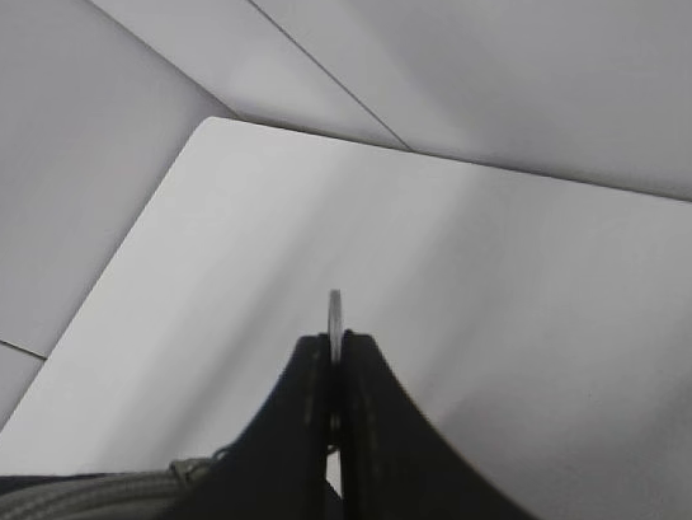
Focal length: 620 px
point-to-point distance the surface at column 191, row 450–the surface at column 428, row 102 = 10.7 in
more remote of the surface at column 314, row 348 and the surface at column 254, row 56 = The surface at column 254, row 56
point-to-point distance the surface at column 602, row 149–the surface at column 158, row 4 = 13.4 in
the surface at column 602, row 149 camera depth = 9.6 in
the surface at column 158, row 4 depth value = 17.5 in
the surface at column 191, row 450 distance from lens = 16.3 in
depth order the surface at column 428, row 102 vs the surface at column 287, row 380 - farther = The surface at column 428, row 102
